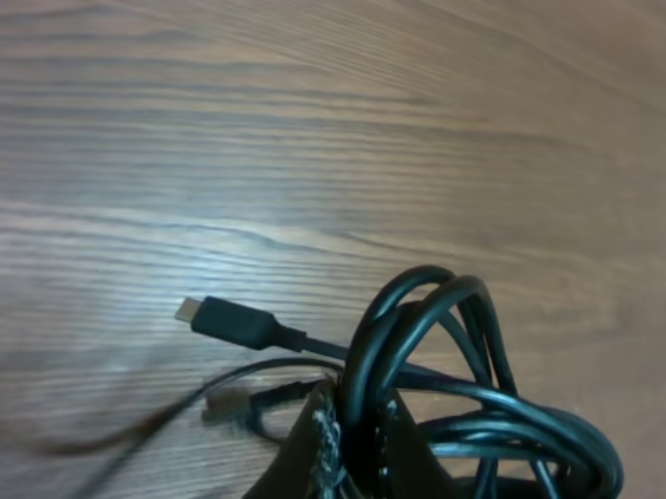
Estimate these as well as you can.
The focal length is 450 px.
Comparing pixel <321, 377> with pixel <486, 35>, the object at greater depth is pixel <486, 35>.
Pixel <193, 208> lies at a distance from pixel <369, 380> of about 208 mm.
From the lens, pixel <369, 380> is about 86 mm away.
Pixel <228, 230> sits 275 mm from the camera.
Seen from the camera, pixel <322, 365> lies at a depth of 285 mm.
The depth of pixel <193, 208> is 269 mm.
